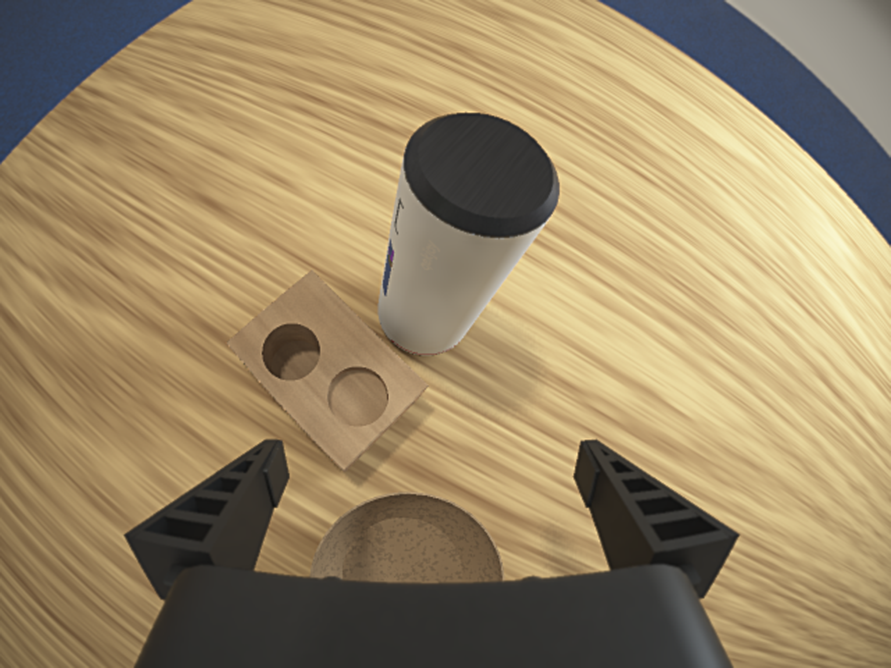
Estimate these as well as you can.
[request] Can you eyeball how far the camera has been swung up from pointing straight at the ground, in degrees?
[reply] Approximately 22 deg.
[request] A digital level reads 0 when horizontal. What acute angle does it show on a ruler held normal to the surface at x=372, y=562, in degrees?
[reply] Approximately 90 deg.
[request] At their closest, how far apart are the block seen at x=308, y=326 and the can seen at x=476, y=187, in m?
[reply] Approximately 0.010 m.
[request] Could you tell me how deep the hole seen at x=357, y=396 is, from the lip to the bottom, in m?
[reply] Approximately 0.006 m.
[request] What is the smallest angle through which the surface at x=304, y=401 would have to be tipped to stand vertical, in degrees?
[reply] Approximately 90 deg.
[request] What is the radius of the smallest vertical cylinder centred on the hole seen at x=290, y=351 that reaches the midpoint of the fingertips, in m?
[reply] Approximately 0.078 m.
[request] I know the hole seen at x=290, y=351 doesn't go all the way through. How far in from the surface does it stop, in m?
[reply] Approximately 0.027 m.
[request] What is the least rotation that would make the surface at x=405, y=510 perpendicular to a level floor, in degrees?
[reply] Approximately 35 deg.
